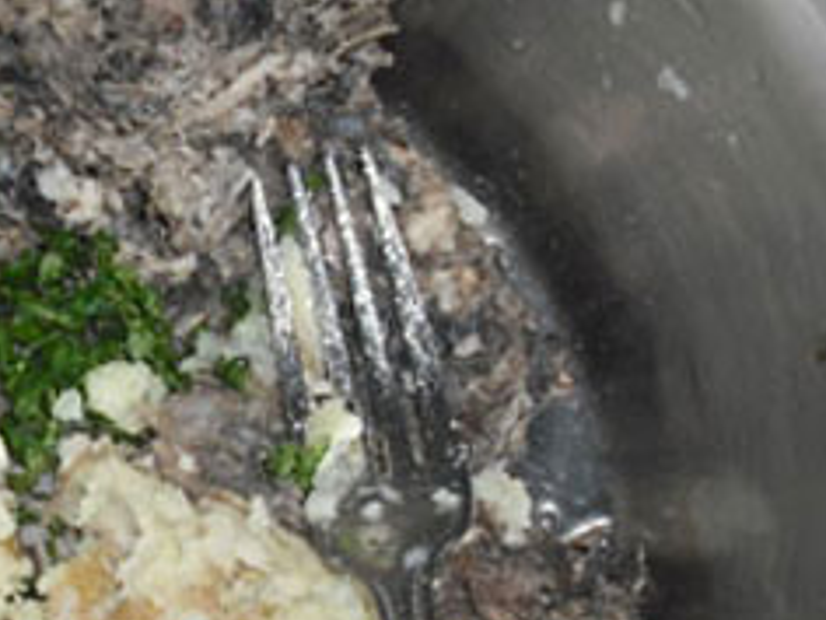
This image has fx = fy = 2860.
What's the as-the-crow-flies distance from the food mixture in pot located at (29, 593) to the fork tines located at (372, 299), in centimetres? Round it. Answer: 7 centimetres
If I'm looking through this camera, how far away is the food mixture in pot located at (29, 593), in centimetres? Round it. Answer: 44 centimetres
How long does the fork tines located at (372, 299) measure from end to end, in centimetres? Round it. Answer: 5 centimetres
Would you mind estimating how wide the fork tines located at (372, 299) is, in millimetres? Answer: 24 millimetres
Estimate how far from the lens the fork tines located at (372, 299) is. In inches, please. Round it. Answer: 18 inches
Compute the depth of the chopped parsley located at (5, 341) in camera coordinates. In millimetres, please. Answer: 457 millimetres
